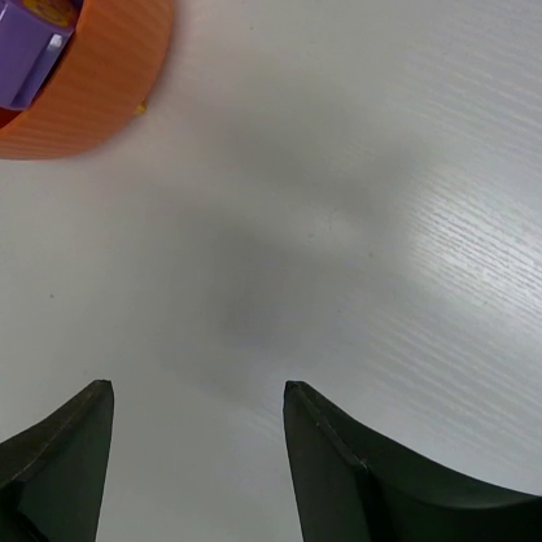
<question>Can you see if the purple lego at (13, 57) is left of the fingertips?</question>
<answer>yes</answer>
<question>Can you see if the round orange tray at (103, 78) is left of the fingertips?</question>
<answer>yes</answer>
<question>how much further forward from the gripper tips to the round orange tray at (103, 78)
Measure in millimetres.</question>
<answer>The remaining forward travel before the fingers are even with the round orange tray at (103, 78) is 126mm.</answer>
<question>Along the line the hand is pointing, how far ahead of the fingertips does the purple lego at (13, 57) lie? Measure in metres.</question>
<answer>Looking down the gripper's axis, the fingertips are behind the purple lego at (13, 57) by 0.088m.</answer>
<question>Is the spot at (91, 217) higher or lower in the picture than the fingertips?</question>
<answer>The spot at (91, 217) is higher in the picture.</answer>
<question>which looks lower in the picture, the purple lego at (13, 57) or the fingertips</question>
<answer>In the picture, the fingertips appear lower than the purple lego at (13, 57).</answer>
